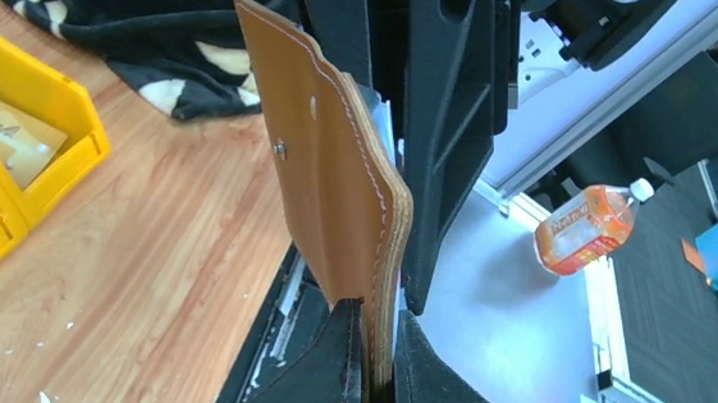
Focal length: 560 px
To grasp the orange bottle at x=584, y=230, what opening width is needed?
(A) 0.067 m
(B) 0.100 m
(B)
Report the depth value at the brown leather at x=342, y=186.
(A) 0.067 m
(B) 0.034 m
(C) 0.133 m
(C)
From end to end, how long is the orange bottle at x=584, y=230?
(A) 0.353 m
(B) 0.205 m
(B)
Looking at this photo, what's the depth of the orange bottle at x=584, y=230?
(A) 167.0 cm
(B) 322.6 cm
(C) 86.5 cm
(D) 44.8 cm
(C)
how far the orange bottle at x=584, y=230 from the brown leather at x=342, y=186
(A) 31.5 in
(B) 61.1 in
(A)
